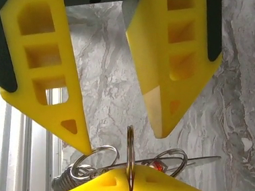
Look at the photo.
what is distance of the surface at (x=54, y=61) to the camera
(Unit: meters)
0.097 m
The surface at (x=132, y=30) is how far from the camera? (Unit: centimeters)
12.6 cm
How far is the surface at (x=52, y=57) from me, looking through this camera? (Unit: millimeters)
94 mm
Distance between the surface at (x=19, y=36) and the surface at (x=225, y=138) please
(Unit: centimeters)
40.2 cm
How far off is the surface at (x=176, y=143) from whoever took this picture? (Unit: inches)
16.1 in
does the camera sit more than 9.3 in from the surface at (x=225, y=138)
Yes
